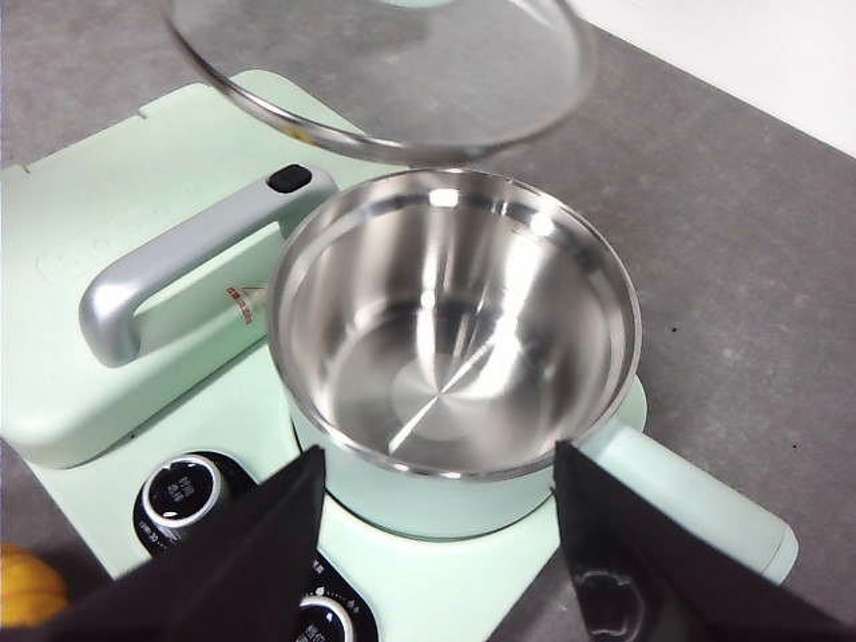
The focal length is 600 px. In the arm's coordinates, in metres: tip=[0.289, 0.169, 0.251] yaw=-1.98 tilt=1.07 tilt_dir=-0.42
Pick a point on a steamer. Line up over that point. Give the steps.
Steamer: at (455, 336)
Going straight down, the gripper lands: below the image
Gap right in the image ~ 0.014 m
Gap up in the image ~ 0.146 m
Image right, in the arm's axes = (cos(yaw), sin(yaw)) = (cos(-1.98), sin(-1.98)) = (-0.398, -0.917)
Image up, in the arm's axes = (-sin(yaw), cos(yaw)) = (0.917, -0.398)
Move = gap right * image right + gap up * image up = 0.014 * (-0.398, -0.917) + 0.146 * (0.917, -0.398) = (0.128, -0.071) m
Target = tip + move = (0.289, 0.169) + (0.128, -0.071) = (0.417, 0.098) m
Distance to move = sqrt(0.128**2 + (-0.071)**2) = 0.146 m
Lined up to begin with (within 0.02 m)? 0.146 >= 0.02, so no
